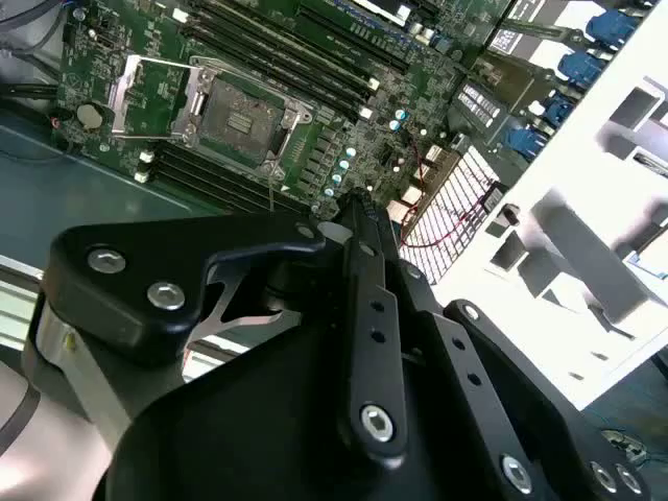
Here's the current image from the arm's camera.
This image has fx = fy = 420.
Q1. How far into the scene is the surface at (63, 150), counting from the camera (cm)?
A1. approx. 35.4 centimeters

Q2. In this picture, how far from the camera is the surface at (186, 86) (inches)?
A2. approx. 12.4 inches

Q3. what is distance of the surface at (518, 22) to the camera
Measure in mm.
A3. approx. 275 millimeters

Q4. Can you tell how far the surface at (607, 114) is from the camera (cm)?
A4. approx. 18.2 centimeters

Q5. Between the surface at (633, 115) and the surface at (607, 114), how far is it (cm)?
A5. approx. 16.9 centimeters

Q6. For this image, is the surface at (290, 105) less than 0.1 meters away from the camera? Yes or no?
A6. no

